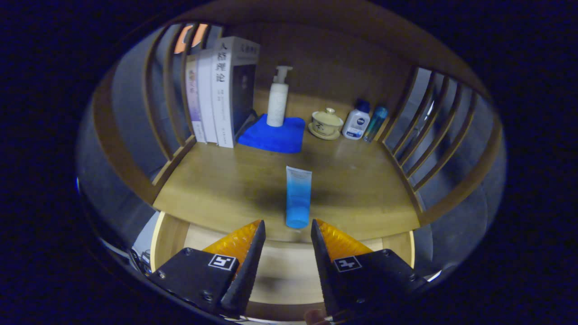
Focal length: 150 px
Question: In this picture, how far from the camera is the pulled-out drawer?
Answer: 21 centimeters.

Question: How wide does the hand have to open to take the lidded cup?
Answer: 8 centimeters.

